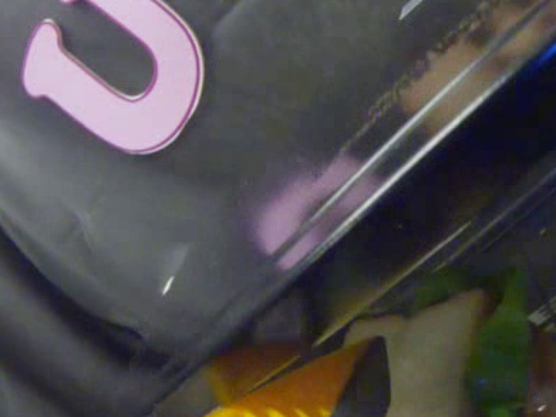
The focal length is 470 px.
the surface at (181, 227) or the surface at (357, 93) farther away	the surface at (181, 227)
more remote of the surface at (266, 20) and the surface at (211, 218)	the surface at (211, 218)
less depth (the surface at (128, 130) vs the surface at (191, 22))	the surface at (191, 22)
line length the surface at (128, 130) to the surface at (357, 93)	32.1 cm
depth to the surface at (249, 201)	63.0 cm
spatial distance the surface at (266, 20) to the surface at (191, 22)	9.6 cm
